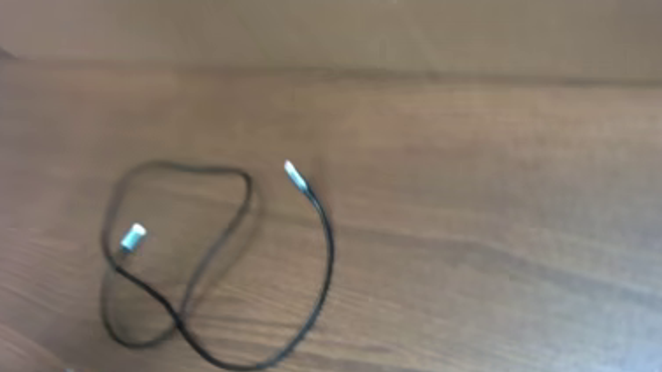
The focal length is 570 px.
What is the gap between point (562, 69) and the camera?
459mm

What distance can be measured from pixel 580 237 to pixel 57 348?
0.58 m

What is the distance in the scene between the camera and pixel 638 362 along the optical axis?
1.177ft

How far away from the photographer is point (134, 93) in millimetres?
806

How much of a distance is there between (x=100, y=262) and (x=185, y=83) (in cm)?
24.4

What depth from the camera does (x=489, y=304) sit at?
0.43 meters

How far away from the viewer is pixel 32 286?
745 mm

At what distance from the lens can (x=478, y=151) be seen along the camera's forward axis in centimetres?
49.0

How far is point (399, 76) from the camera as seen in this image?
57.4 centimetres

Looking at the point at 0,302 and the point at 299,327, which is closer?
the point at 299,327

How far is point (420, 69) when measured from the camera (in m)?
0.55

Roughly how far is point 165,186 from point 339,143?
235 millimetres

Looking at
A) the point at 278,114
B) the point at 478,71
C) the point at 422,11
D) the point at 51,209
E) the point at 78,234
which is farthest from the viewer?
the point at 51,209

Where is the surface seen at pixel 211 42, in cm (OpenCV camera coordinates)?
(-13.5, -16.5, 68.1)

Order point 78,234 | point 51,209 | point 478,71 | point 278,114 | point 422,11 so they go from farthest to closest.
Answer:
point 51,209
point 78,234
point 278,114
point 478,71
point 422,11

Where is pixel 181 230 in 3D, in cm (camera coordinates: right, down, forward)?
(-16.2, 5.0, 64.5)

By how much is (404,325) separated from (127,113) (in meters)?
0.52

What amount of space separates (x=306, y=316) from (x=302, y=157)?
170 mm

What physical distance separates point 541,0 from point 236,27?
0.34 meters

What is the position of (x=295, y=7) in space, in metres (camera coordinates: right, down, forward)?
(-0.031, -0.165, 0.540)

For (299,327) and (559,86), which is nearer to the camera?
(559,86)

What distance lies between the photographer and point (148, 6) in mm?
659

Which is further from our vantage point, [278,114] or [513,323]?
[278,114]
